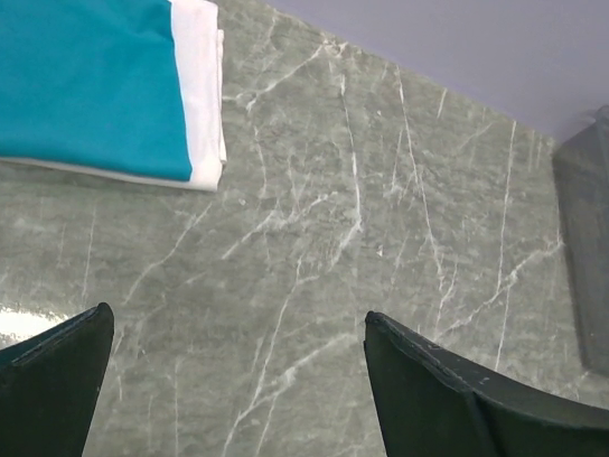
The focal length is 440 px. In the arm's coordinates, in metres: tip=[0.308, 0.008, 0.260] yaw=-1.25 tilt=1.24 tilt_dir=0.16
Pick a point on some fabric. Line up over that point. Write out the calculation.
Fabric: pixel (88, 84)
Going straight down, the gripper lands at: (125, 373)
Offset right in the picture ≈ -0.063 m
Offset up in the picture ≈ 0.234 m
Picture right, in the arm's axes = (cos(yaw), sin(yaw)) = (cos(-1.25), sin(-1.25)) = (0.315, -0.949)
Picture up, in the arm's axes = (-sin(yaw), cos(yaw)) = (0.949, 0.315)
Move = offset right × picture right + offset up × picture up = -0.063 × (0.315, -0.949) + 0.234 × (0.949, 0.315) = (0.202, 0.133) m
New position = tip + move = (0.308, 0.008) + (0.202, 0.133) = (0.510, 0.141) m
Distance to move = √(0.202² + 0.133²) = 0.242 m
Lined up to begin with (within 0.02 m)? 0.242 ≥ 0.02, so no
